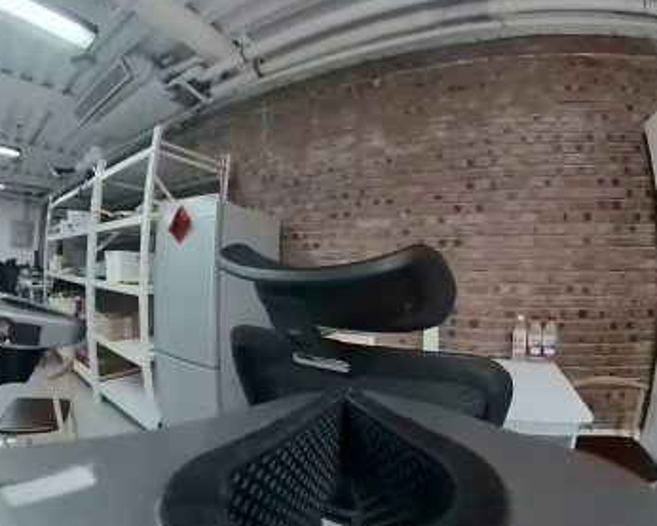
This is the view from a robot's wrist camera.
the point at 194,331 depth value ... 56.3 inches
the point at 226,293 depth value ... 57.2 inches
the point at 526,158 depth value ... 49.1 inches
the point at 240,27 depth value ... 70.6 inches
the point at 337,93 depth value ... 70.5 inches
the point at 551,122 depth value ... 46.4 inches
